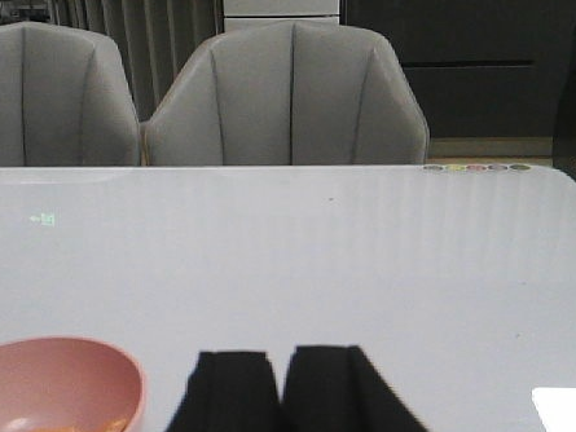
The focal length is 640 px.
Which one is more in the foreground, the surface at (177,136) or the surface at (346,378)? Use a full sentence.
When the surface at (177,136) and the surface at (346,378) are compared by distance to the camera, the closer is the surface at (346,378).
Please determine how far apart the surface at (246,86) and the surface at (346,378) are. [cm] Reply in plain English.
Straight-line distance, the surface at (246,86) to the surface at (346,378): 108.1 centimetres.
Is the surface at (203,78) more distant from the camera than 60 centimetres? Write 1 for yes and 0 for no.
1
